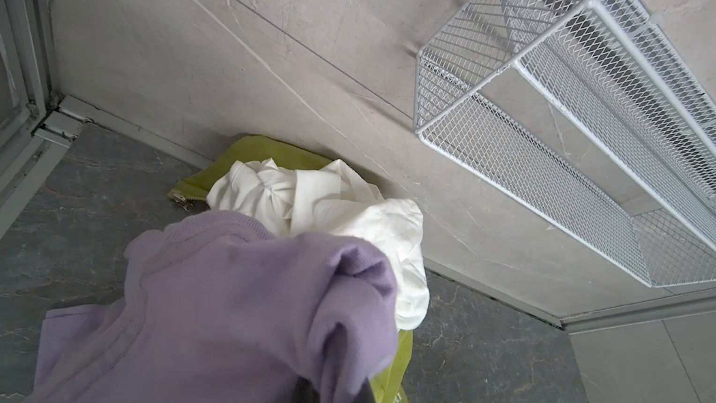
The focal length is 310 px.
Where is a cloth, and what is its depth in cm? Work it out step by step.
Position in the image: (325, 200)
Endpoints: (246, 162), (425, 276)
Size in the image = √((425 − 246)² + (276 − 162)²) = 212 px
Actual size ≈ 25.3 cm
Depth = focal length × actual size ÷ size in the image = 310 × 25.3 ÷ 212 = 37.0 cm
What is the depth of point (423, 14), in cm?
30.2
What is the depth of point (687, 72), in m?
0.285
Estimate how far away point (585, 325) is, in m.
0.821
